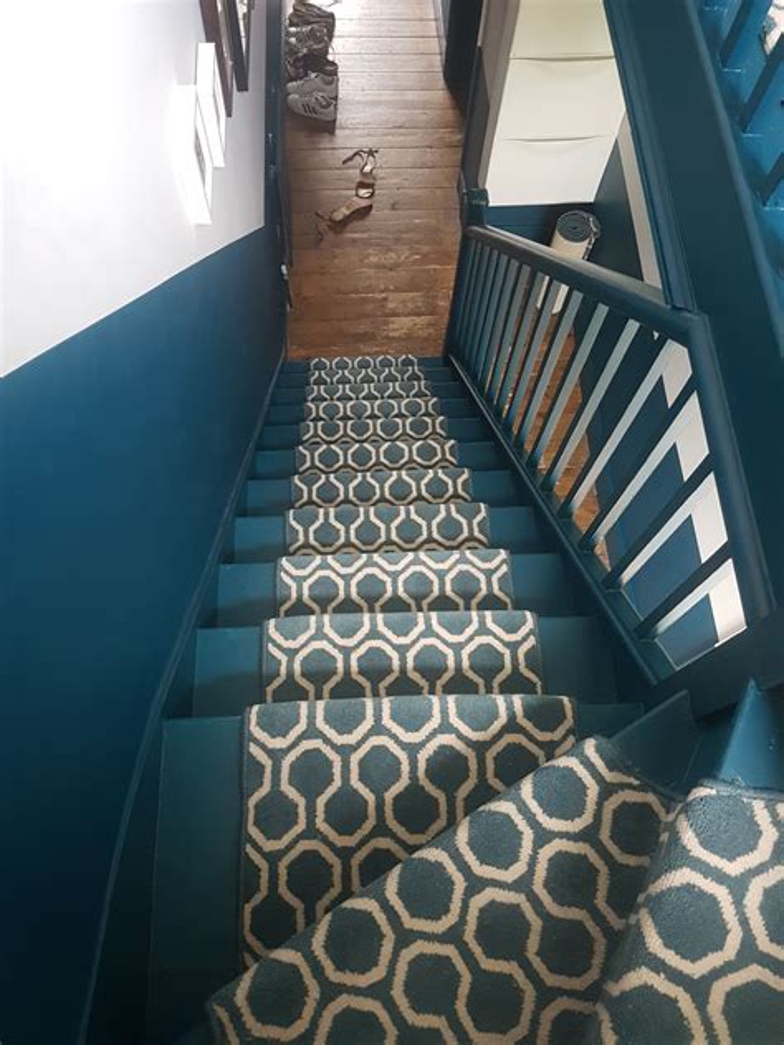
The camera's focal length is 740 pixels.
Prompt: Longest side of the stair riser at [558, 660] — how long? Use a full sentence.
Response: End to end, the stair riser at [558, 660] spans about 2.7 feet.

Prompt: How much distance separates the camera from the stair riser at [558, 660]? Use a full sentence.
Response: The depth at the stair riser at [558, 660] is 4.9 feet.

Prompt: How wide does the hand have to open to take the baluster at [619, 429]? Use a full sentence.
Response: A gripper closing on the baluster at [619, 429] needs an opening of about 0.1 feet.

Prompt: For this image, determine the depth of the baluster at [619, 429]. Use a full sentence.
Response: The z-distance from the camera to the baluster at [619, 429] is 4.8 feet.

